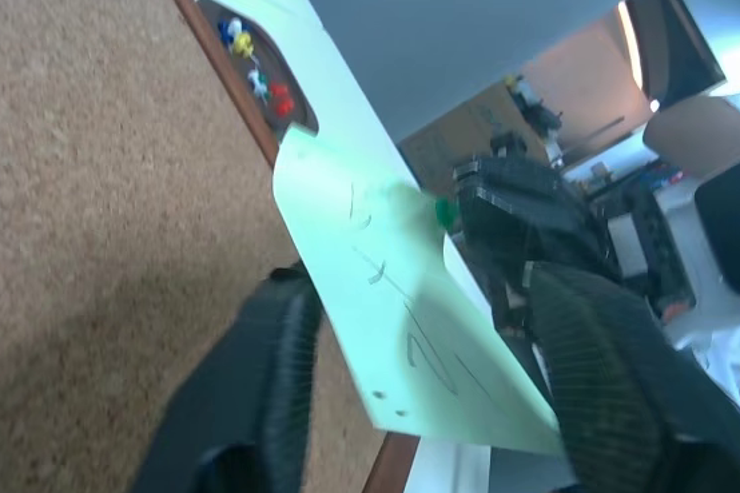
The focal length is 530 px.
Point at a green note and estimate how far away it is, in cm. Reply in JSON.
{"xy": [434, 373], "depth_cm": 10.2}
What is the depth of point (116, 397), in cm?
12.0
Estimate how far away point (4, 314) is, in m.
0.107
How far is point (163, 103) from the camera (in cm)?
19.9
